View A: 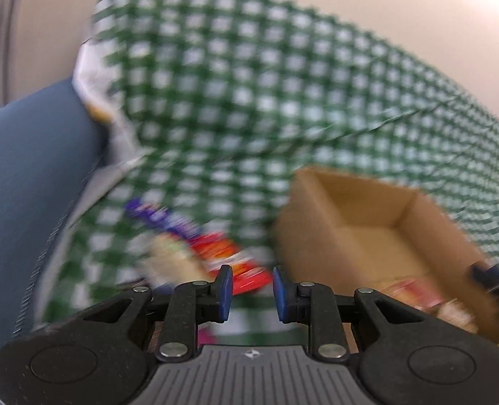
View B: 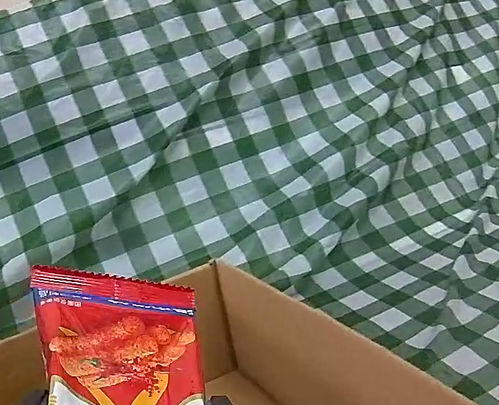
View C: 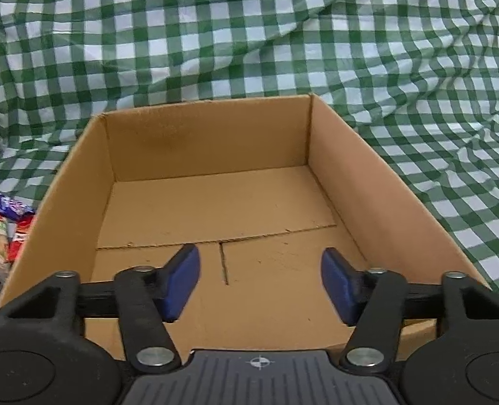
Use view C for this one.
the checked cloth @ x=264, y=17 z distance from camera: 0.602 meters.
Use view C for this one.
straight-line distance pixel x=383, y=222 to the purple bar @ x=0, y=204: 0.499 meters.
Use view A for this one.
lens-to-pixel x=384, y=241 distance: 0.459 meters.
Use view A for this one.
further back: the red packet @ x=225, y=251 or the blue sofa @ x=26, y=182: The red packet.
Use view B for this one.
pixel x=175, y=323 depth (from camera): 0.162 meters.
